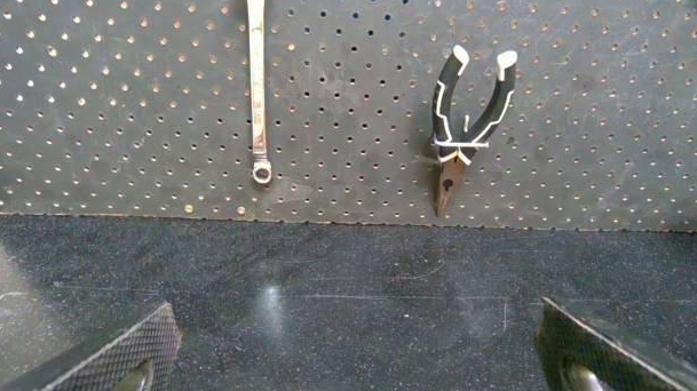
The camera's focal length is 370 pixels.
Check whether the end effector's approach axis comes within 37 mm of the pliers. (yes/no)
Answer:
no
Is the pegboard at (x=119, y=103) found on the right side of the jaws from the camera's view? (yes/no)
Answer:
no
State the distance between the gripper fingertips and the wrench. Report lengths in mm.
Answer:
270 mm
How far does the hand have to reach forward to get level with the pliers? Report lengths in mm.
Answer:
246 mm
What's the remaining forward stroke to the pegboard? Report lengths in mm.
Answer:
241 mm
